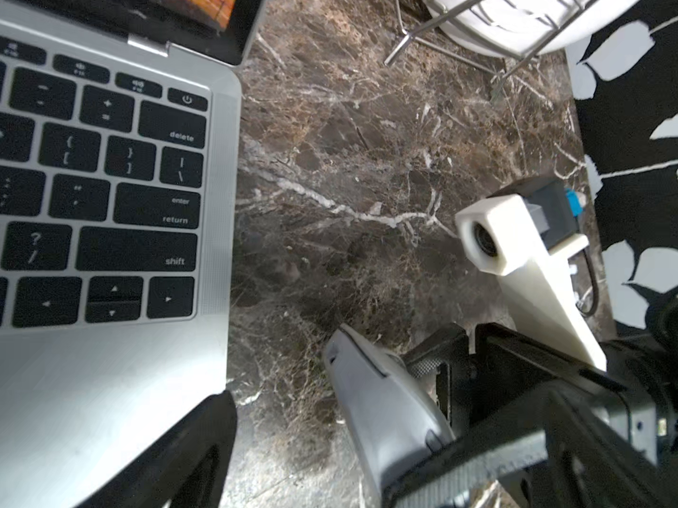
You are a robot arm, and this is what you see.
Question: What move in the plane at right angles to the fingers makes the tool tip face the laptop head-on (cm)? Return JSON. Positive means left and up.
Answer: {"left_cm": 12.6, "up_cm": 9.1}

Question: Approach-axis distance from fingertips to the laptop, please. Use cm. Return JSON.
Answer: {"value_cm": 9.2}

